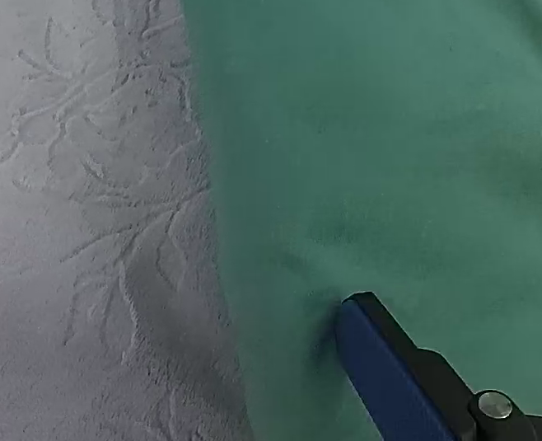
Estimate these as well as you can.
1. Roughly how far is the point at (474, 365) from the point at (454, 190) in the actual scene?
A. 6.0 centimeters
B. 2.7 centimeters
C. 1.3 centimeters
A.
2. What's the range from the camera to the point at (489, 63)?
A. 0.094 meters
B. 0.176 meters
B.
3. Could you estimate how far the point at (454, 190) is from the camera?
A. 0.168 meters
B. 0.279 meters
A.
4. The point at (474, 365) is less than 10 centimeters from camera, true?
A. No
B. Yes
A.
